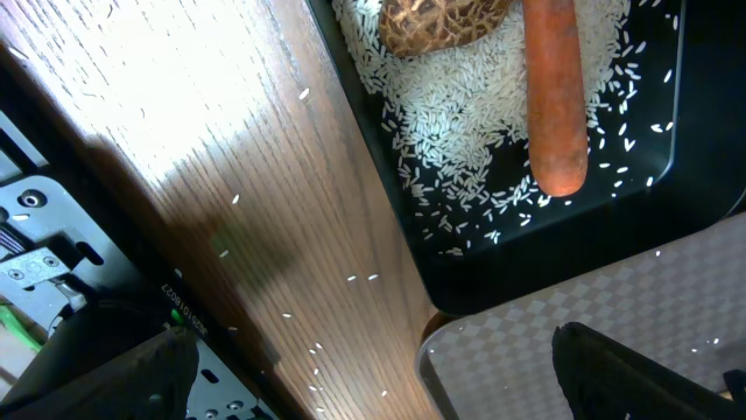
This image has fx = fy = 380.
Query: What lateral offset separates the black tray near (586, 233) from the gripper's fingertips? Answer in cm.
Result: For the black tray near (586, 233): 14 cm to the right.
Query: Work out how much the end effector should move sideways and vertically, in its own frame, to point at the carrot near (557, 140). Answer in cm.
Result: To center the carrot near (557, 140) on the tool axis, the gripper moves 9 cm to the right and 2 cm up.
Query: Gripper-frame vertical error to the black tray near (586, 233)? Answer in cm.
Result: The gripper's vertical error to the black tray near (586, 233), expressed in its own frame, is 5 cm down.
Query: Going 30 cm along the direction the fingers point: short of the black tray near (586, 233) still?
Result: nope
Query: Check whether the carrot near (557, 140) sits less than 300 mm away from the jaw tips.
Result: yep
